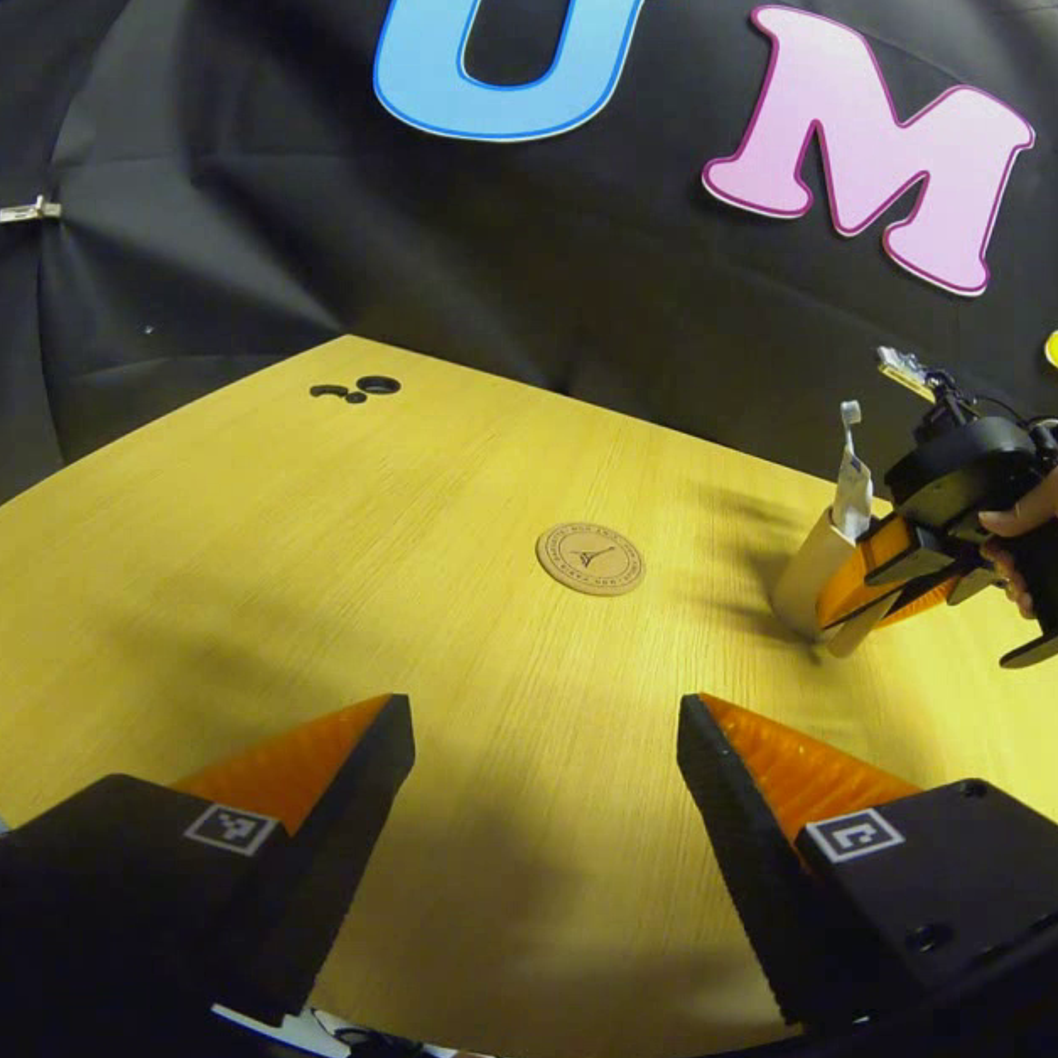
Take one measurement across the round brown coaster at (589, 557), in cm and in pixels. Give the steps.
Actual size ≈ 9.1 cm
Opposite edges: (535, 545), (643, 572)
Apparent size = √((643 - 535)² + (572 - 545)²) = 111 px
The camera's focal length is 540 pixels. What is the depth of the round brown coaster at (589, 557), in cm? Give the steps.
Distance = focal length × actual size / apparent size = 540 × 9.1 / 111 = 44.3 cm
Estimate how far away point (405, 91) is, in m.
0.439
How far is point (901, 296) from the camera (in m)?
0.497
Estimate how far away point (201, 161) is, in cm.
47.2
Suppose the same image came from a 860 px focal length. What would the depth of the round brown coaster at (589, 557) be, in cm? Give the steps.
Distance = focal length × actual size / apparent size = 860 × 9.1 / 111 = 70.5 cm
